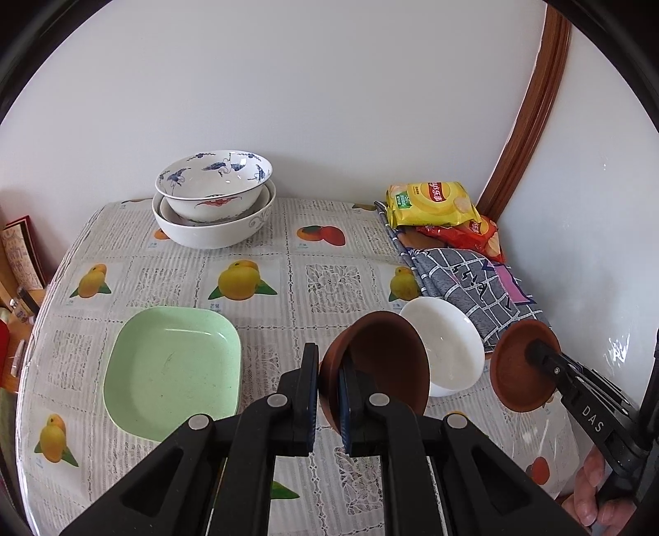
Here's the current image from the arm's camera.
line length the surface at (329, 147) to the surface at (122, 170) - 426 millimetres
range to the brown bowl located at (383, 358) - 128 millimetres
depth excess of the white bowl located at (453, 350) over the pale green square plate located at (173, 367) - 70 millimetres
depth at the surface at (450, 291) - 324 millimetres
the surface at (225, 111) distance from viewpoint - 339 millimetres
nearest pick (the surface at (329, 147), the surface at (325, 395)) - the surface at (325, 395)
